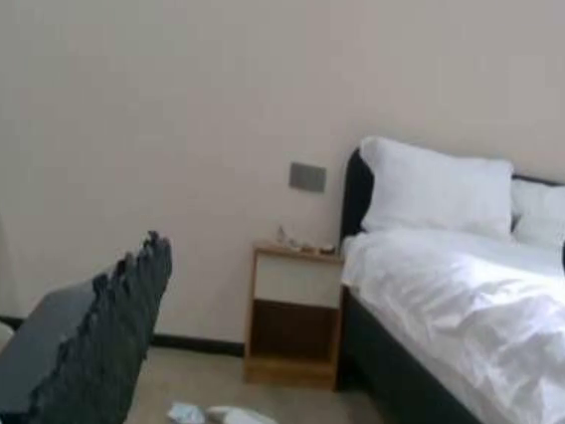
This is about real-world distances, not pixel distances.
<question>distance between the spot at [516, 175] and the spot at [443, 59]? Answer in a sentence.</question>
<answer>It comes to 0.60 meters.</answer>
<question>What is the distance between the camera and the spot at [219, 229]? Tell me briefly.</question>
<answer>Depth: 2.30 meters.</answer>
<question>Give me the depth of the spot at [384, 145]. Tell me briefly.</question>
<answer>Roughly 2.21 meters from the viewpoint.</answer>
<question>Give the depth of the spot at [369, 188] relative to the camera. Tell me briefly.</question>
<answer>2.22 meters, roughly.</answer>
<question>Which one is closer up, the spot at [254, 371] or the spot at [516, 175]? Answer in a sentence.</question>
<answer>That would be the spot at [254, 371].</answer>
